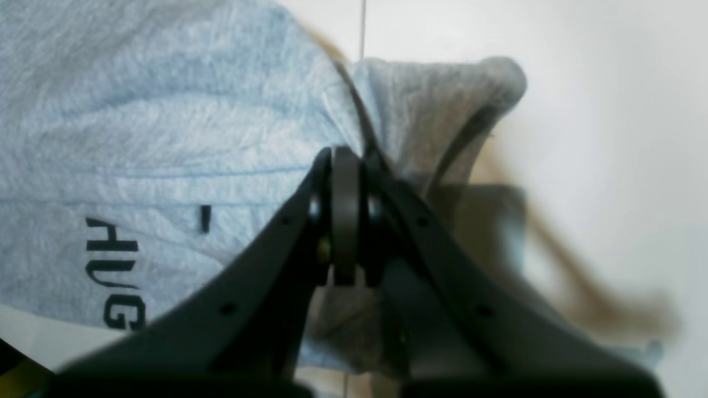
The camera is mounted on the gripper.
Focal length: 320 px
> How far would I have to move to get from the table at x=621, y=104 to point x=413, y=38 in a straight line?
The distance of the table at x=621, y=104 from point x=413, y=38 is about 2.8 inches.
> What's the camera depth reading for the table at x=621, y=104?
The z-distance from the camera to the table at x=621, y=104 is 4.0 inches.
> What's the camera's distance to point x=163, y=4?
The estimated depth of point x=163, y=4 from the camera is 5.6 inches.
> Point x=673, y=370 to point x=163, y=4, how far?
The Euclidean distance from point x=673, y=370 to point x=163, y=4 measures 10.0 inches.
> How far is point x=676, y=381 from me, looking through this camera?
Point x=676, y=381 lies at roughly 4.5 inches from the camera.
> Along the camera's depth axis, how much farther is point x=143, y=243 than point x=673, y=370?
The difference in camera distance, point x=143, y=243 minus point x=673, y=370, is 2.1 inches.
